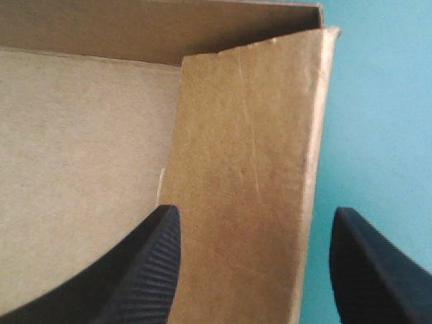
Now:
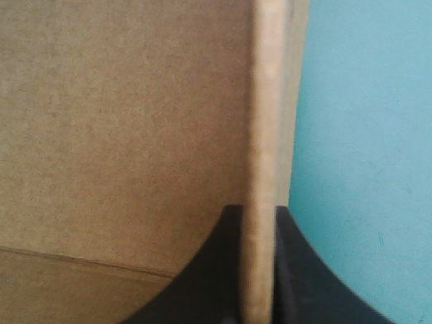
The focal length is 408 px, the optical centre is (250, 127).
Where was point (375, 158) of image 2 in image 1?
[404, 230]
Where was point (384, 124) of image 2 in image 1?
[423, 190]
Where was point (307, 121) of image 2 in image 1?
[328, 168]
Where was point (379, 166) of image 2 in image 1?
[407, 241]
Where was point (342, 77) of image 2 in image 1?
[380, 122]
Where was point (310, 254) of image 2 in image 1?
on the gripper
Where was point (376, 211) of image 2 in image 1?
hidden
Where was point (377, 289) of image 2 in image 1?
out of view
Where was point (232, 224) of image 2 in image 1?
on the gripper
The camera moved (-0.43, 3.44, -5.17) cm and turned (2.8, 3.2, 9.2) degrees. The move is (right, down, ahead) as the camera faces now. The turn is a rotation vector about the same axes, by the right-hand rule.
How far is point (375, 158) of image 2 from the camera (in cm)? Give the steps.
In image 1: (404, 230)
Lens distortion: small
Corrected for the turn = (404, 230) rotated by (-2.8, -3.2, -9.2) degrees = (396, 225)
Shift in y = 225 - 158 = 67 px
Pixels from centre = 225 - 127 = 98 px
Depth = (focal length * move down - pixels from centre * move ahead) / shift = (408 * 3.44 - 98 * (-5.17)) / 67 = (1403.52 - (-506.66)) / 67 = 1910.18 / 67 = 28.5 cm
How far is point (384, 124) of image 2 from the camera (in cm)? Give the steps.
In image 1: (423, 190)
Lens distortion: small
Corrected for the turn = (423, 190) rotated by (-2.8, -3.2, -9.2) degrees = (407, 183)
Shift in y = 183 - 124 = 59 px
Pixels from centre = 183 - 127 = 56 px
Depth = (focal length * move down - pixels from centre * move ahead) / shift = (408 * 3.44 - 56 * (-5.17)) / 59 = (1403.52 - (-289.52)) / 59 = 1693.04 / 59 = 28.7 cm
